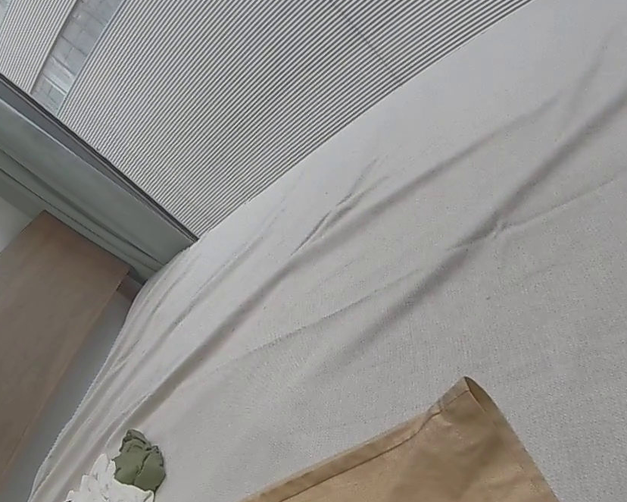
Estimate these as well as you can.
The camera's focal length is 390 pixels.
From where the camera stands, is the spot at pixel (475, 453) or the spot at pixel (392, 3) closer? Reply in plain English.
=> The spot at pixel (475, 453) sits closer.
Quick one: depth of the spot at pixel (396, 486) (m)? Reply in plain English.
=> Roughly 0.221m from the viewpoint.
Which is nearer to us in this shot, the spot at pixel (571, 123) or the spot at pixel (438, 120)? Reply in plain English.
=> The spot at pixel (571, 123), it seems.
How far back from the lens is the spot at pixel (73, 8) (m)? Reply in plain English.
=> It's about 0.961m away.
